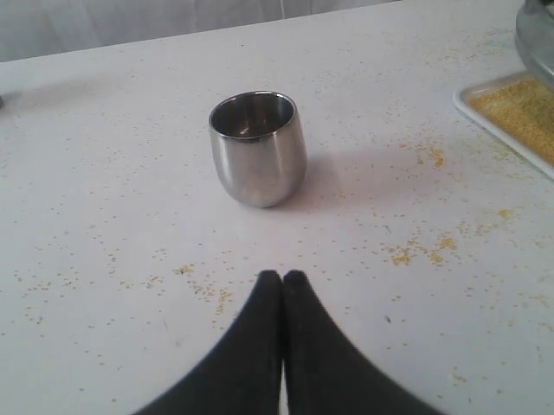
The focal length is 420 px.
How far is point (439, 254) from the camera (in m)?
0.30
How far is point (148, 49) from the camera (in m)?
0.65
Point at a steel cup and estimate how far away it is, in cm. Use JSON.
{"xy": [258, 149], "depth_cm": 30.5}
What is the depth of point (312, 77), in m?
0.52
